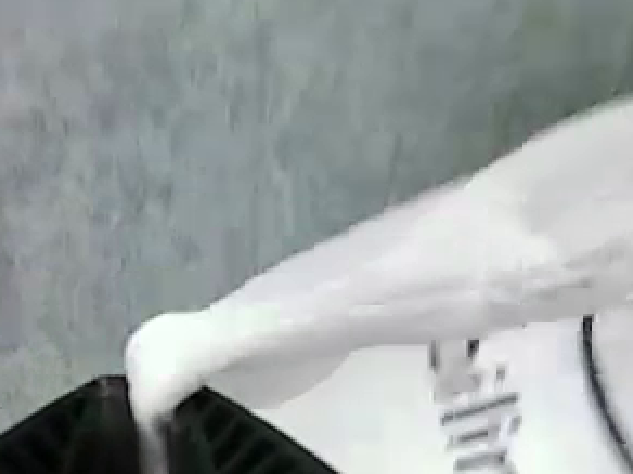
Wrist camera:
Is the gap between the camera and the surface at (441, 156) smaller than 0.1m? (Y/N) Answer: N
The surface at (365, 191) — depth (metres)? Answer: approximately 0.246m
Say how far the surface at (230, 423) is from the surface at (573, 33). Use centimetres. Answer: approximately 16.0cm
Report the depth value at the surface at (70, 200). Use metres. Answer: approximately 0.248m
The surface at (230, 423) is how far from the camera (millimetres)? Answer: approximately 121mm
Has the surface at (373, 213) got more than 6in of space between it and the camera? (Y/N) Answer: Y
